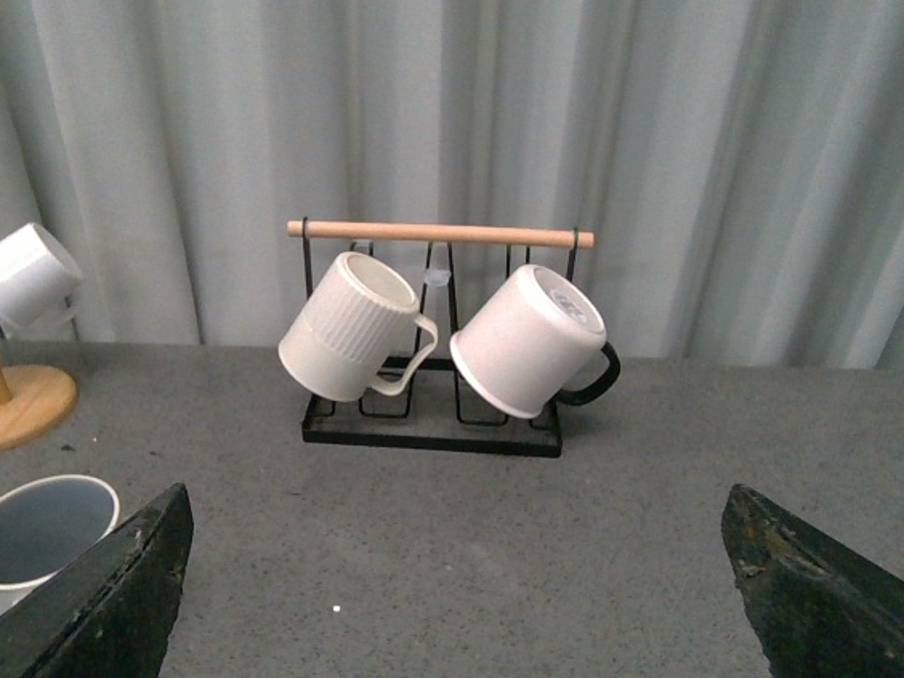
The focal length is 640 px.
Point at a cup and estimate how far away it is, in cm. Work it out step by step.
Position in the image: (335, 348)
Edges: (322, 397), (401, 278)
Size in the image = sqrt((401 - 322)^2 + (397 - 278)^2) = 143 px
Actual size: about 11.4 cm
Distance from the camera = focal length * actual size / size in the image = 640 * 11.4 / 143 = 51.0 cm
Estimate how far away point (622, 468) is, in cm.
53.2
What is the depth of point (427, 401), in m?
0.611
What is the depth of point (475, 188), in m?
0.650
